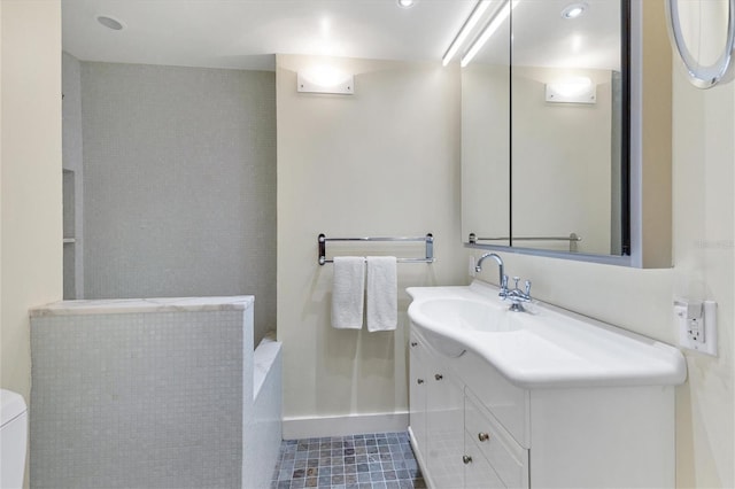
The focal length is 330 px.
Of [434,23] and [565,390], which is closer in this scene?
[565,390]

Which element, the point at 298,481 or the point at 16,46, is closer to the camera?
the point at 16,46

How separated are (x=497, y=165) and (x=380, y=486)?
1645 mm

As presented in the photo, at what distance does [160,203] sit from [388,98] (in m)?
1.64

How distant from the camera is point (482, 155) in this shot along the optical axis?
1769 millimetres

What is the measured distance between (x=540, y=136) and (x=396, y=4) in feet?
3.05

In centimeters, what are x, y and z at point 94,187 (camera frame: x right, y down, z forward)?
(-177, -37, 213)

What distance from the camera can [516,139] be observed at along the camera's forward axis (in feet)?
4.78

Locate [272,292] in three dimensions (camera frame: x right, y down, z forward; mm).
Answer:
(-658, 331, 2285)

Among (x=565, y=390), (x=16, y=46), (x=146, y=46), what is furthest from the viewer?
(x=146, y=46)

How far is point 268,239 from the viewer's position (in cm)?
228

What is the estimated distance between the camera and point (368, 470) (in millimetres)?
1680

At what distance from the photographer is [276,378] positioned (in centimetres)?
179

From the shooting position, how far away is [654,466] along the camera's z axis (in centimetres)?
78

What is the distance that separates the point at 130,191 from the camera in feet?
7.09

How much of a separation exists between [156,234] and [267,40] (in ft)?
4.62

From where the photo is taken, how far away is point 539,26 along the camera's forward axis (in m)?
1.29

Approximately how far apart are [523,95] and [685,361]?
1.11 meters

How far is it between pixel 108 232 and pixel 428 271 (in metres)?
2.09

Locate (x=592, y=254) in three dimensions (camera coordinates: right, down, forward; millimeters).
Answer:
(674, 29, 988)

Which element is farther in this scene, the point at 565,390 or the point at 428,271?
the point at 428,271

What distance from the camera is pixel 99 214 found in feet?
7.02

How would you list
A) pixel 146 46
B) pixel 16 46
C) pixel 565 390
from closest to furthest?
pixel 565 390
pixel 16 46
pixel 146 46
